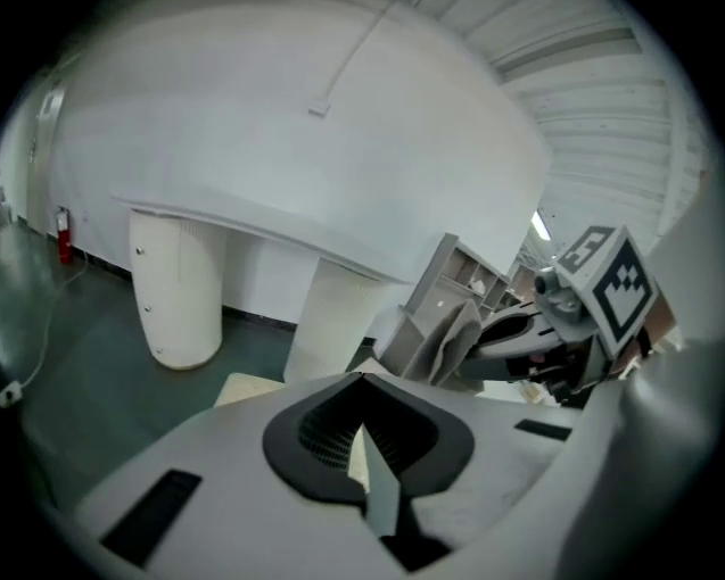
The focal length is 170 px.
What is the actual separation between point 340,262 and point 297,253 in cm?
59.5

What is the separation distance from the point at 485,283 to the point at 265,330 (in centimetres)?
172.7

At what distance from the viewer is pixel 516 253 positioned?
1.328m

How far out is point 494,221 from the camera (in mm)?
1119

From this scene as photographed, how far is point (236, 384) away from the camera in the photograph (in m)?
0.322

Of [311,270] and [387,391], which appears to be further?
[311,270]

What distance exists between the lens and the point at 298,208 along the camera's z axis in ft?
2.696

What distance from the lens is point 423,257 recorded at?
1.116 metres

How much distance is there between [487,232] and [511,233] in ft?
1.153

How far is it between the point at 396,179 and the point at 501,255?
117.8 centimetres

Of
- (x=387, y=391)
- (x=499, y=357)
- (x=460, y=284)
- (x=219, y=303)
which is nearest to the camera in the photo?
(x=387, y=391)

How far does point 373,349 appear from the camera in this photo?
1.379m

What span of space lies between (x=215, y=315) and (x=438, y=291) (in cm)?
140.8

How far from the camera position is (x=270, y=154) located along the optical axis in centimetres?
66.5

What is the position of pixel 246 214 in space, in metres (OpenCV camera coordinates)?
(-0.352, -0.230, 0.440)

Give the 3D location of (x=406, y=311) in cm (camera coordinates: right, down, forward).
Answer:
(31.5, 15.0, 119.3)

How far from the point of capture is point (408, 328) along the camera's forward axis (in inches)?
45.33

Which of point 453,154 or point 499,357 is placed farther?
point 453,154

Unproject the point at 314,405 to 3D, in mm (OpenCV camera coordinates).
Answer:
(-21, 50, 65)

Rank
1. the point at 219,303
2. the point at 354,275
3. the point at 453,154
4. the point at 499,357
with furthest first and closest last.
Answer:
1. the point at 453,154
2. the point at 219,303
3. the point at 354,275
4. the point at 499,357

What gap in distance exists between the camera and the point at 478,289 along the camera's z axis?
122.6 cm

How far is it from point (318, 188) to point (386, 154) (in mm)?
417

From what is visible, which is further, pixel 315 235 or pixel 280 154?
pixel 280 154
